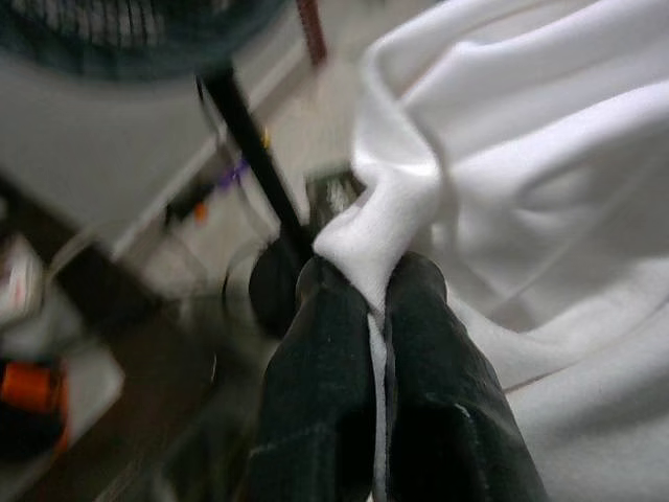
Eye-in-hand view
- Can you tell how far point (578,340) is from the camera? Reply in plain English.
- The camera sees point (578,340) at a depth of 9.2cm.
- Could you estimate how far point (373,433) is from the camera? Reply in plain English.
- From the look of it, point (373,433) is 6.1cm from the camera.
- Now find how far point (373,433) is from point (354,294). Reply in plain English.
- The distance from point (354,294) to point (373,433) is 2.2cm.
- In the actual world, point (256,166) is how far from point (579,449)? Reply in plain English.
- The vector from point (256,166) to point (579,449) has a length of 53.7cm.
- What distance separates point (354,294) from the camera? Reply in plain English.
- In camera coordinates, point (354,294) has a depth of 7.1cm.
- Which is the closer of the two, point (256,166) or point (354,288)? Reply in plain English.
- Of the two, point (256,166) and point (354,288), the one nearest the camera is point (354,288).
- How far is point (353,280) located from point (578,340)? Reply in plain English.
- Between point (353,280) and point (578,340), the distance is 5.6cm.
